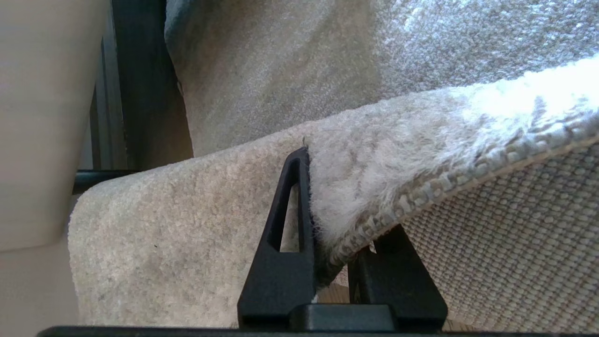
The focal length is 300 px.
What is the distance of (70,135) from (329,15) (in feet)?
1.015

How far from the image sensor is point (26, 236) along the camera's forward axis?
542 mm

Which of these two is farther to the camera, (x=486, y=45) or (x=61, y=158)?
(x=61, y=158)

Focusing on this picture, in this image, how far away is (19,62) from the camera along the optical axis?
222 mm

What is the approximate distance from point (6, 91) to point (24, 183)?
198 millimetres

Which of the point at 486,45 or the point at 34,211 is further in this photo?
the point at 34,211

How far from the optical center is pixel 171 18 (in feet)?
1.755

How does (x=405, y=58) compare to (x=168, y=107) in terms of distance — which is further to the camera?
(x=168, y=107)

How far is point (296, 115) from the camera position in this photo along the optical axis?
0.274 m

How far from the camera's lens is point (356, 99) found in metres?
0.223

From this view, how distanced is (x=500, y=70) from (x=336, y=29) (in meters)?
0.130

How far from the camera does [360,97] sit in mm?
220

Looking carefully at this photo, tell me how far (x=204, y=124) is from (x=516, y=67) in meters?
0.384

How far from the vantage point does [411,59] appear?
7.53 inches

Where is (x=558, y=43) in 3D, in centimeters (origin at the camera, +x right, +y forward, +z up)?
(12.0, 13.7, 5.8)

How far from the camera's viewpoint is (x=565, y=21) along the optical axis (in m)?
0.135

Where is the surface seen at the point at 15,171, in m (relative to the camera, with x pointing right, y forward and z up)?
(-0.338, 0.345, -0.003)

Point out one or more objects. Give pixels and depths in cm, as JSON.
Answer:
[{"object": "woven backing", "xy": [514, 234], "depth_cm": 13.6}]
